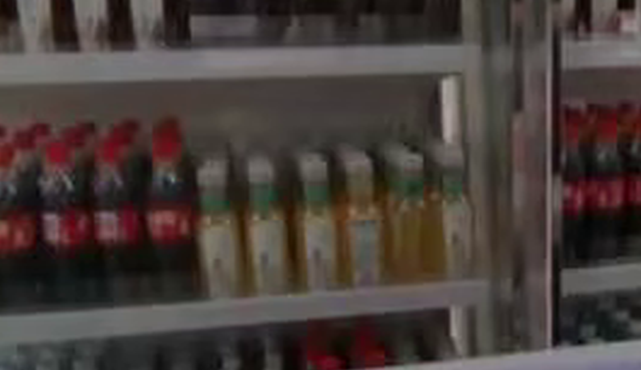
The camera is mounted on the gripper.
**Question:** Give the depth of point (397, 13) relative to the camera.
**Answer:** 82.7 centimetres from the camera.

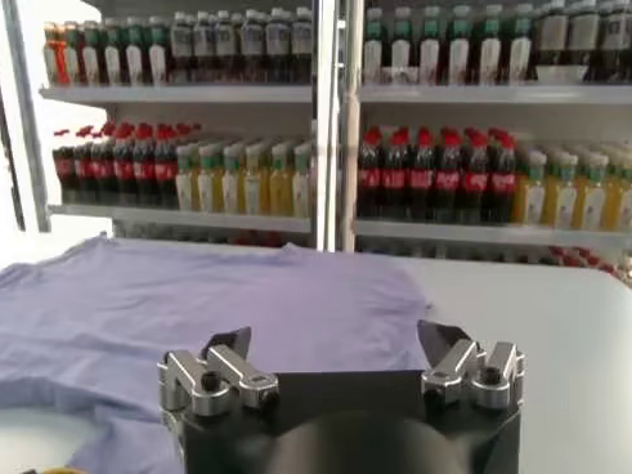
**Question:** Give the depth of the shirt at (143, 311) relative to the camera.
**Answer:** 38.9 centimetres from the camera.

